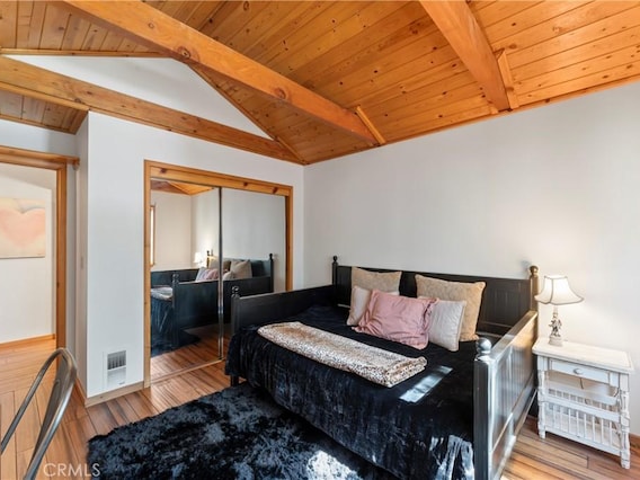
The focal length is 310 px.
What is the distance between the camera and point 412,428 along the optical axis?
1.49 m

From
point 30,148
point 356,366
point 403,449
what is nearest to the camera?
point 403,449

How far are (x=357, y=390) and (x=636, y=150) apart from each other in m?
2.38

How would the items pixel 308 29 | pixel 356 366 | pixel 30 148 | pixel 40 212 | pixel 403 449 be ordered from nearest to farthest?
pixel 403 449
pixel 356 366
pixel 308 29
pixel 30 148
pixel 40 212

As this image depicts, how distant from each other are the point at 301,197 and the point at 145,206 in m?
2.03

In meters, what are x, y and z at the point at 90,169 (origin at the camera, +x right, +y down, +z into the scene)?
(-1.88, -0.57, 2.46)

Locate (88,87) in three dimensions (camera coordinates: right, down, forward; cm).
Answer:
(-189, -124, 246)

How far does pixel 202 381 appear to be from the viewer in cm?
284

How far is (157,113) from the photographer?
9.27 ft

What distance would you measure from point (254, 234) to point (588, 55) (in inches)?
131

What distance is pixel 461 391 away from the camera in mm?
1659

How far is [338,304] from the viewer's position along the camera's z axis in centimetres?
372

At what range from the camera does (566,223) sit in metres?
2.28

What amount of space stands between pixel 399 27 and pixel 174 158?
225cm

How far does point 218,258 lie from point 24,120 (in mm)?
2108

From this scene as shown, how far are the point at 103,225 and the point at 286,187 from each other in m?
2.14

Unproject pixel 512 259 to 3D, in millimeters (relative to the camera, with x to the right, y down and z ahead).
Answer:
(1574, 162, 2529)

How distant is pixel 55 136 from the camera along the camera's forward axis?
115 inches

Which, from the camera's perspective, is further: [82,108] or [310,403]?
[82,108]

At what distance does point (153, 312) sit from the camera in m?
2.86

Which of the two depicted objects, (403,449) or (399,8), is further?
(399,8)

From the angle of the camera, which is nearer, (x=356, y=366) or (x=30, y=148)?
(x=356, y=366)

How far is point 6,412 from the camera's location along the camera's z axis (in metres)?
2.30
